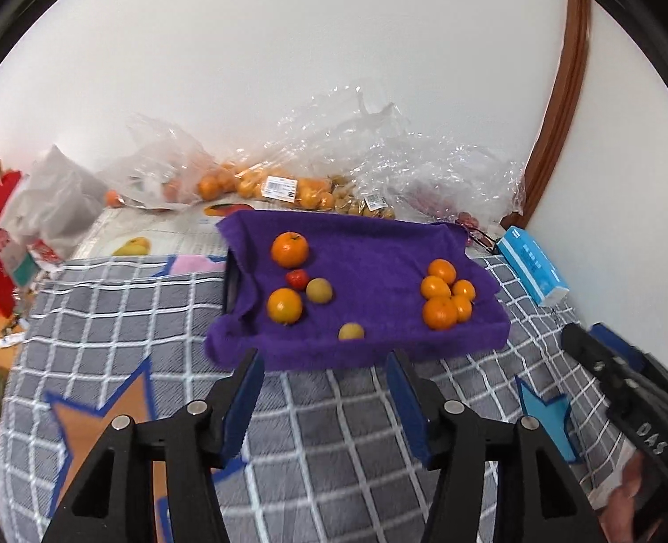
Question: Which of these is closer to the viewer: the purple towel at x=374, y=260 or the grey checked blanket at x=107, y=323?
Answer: the grey checked blanket

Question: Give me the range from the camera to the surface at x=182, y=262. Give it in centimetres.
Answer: 29.0 centimeters

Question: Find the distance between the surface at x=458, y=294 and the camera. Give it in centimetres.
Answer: 32.0 centimeters

